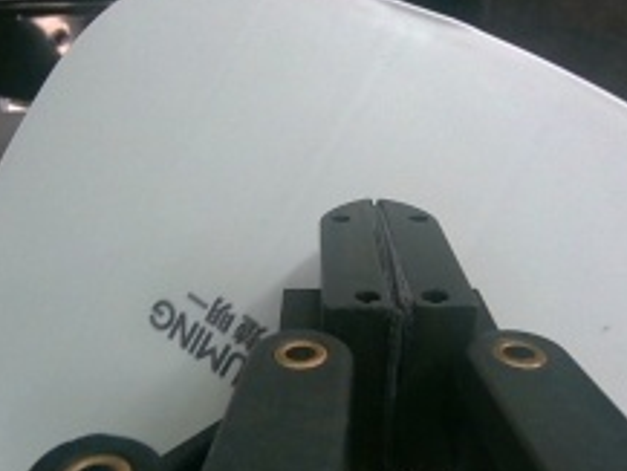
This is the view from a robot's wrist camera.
I'd like the distance from the camera to point (550, 359).
around 7.2 cm
Camera-to-point (544, 423) range?
around 6.1 cm
What's the distance from my viewpoint to point (377, 290)?
around 8.2 cm
Is point (394, 452) more remote from the camera than point (10, 88)?
no
Distance of point (377, 290) relative to point (10, 88)?
around 88.1 cm
